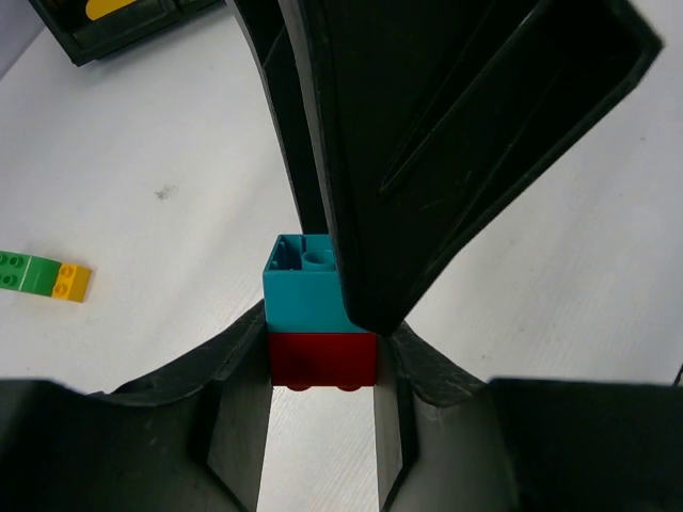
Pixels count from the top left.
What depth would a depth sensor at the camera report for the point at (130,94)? 0.425 m
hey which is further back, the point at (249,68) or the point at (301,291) the point at (249,68)
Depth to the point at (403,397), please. 0.075 m
